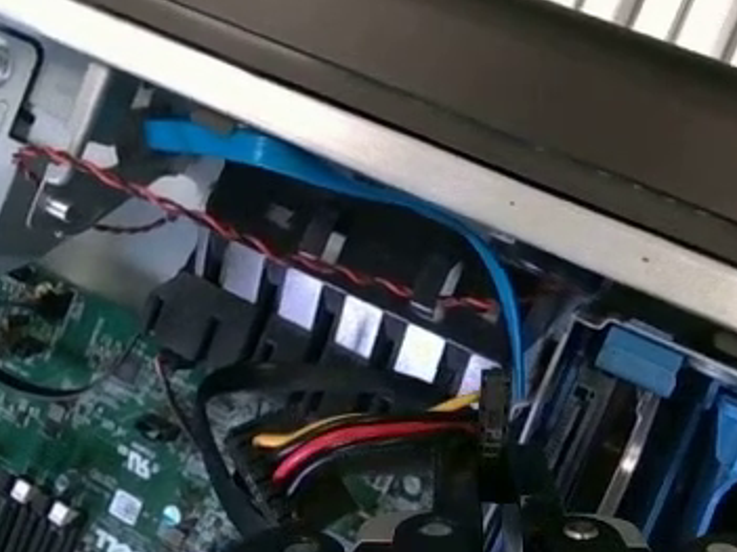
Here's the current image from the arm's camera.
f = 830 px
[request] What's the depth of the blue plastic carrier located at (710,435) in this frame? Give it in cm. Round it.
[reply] 20 centimeters
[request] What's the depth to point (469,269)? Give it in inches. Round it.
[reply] 9 inches
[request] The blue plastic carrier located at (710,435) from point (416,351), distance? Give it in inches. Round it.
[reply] 3 inches
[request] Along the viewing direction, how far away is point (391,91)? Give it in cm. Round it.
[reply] 17 centimeters
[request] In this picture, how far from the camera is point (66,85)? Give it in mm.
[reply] 279 millimeters
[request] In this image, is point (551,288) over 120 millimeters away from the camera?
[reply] yes
